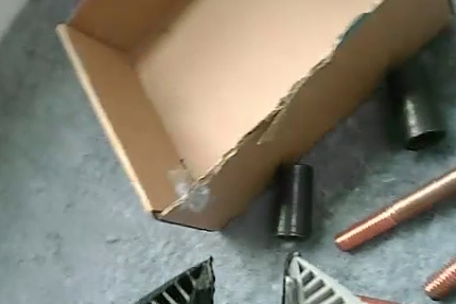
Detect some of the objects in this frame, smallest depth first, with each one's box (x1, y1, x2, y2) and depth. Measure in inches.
1. black cylinder: [387, 60, 446, 150]; 7.8 in
2. black cylinder: [275, 164, 314, 239]; 8.7 in

